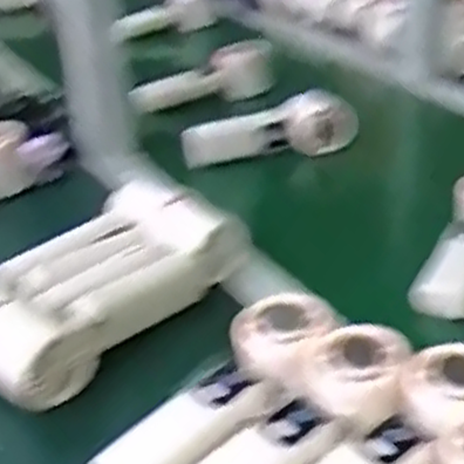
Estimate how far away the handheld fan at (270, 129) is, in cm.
91.3
